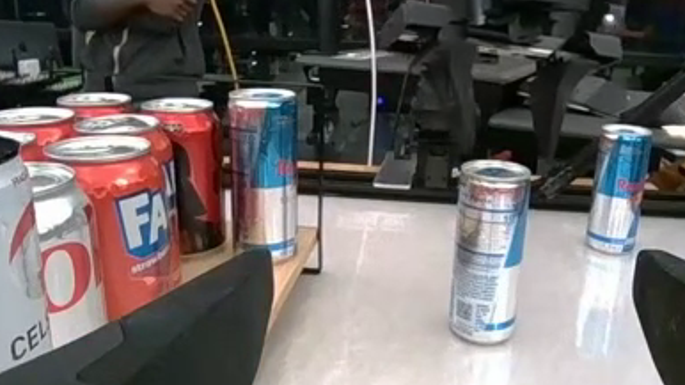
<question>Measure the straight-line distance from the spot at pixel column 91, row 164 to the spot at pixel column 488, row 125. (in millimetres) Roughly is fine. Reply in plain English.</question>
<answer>I get 815 mm.</answer>
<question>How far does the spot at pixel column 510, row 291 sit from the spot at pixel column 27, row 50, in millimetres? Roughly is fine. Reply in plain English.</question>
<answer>~2723 mm</answer>
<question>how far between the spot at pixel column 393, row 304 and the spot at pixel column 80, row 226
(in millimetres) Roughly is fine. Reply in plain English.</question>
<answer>Straight line: 294 mm.</answer>
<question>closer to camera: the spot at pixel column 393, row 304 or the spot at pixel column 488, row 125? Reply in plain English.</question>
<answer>That would be the spot at pixel column 393, row 304.</answer>
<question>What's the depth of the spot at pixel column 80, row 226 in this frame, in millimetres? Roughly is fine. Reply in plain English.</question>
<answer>265 mm from the camera.</answer>
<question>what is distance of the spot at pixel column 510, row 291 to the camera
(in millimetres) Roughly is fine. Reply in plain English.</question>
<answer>I'd say 433 mm.</answer>
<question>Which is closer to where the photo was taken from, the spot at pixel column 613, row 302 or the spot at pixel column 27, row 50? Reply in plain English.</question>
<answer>The spot at pixel column 613, row 302 is closer.</answer>
